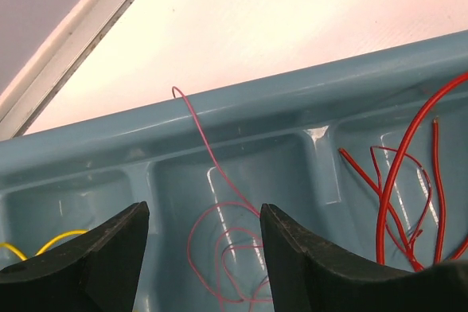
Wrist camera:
**How much more forward travel do the fingers need to be level with the teal plastic compartment tray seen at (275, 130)?
[a] 23.1 centimeters [b] 9.3 centimeters [c] 5.9 centimeters [d] 14.7 centimeters**
c

**Which way should I jog the tool to line it up with the teal plastic compartment tray, left or right?
[a] left [b] right**
b

